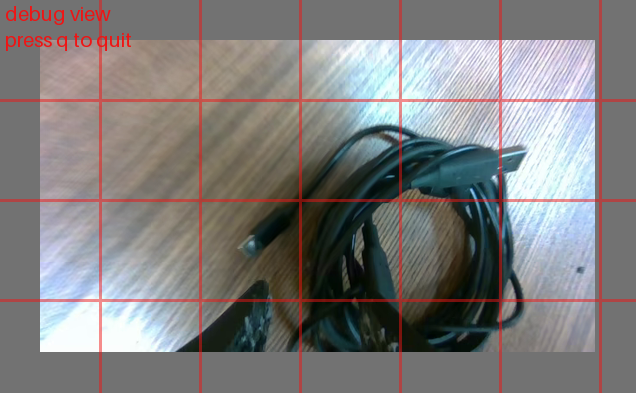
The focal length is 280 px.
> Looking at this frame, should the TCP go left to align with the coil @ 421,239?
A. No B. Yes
A
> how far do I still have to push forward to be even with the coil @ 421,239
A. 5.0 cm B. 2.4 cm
A
